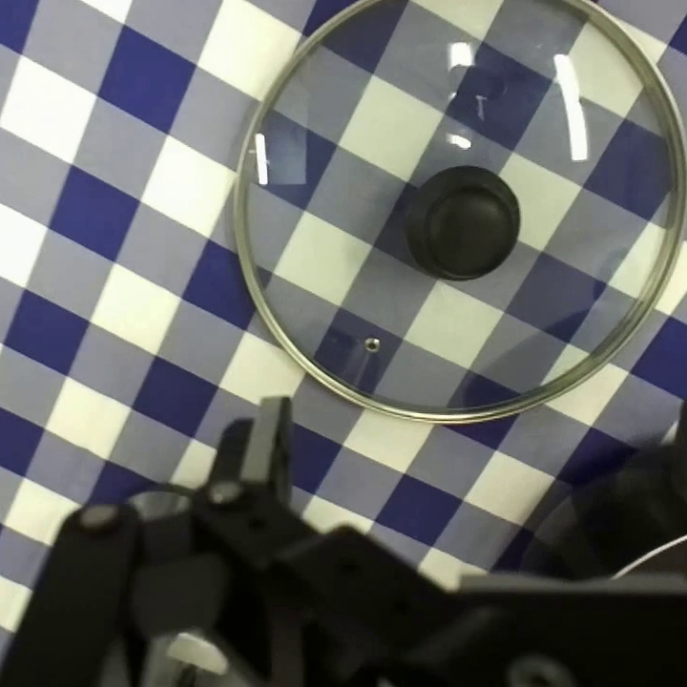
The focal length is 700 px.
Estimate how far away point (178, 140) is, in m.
0.405
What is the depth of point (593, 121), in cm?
39.1
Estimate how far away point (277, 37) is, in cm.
38.7
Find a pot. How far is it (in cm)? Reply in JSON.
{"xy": [620, 520], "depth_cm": 39.6}
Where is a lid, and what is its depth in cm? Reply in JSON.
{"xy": [460, 225], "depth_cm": 36.0}
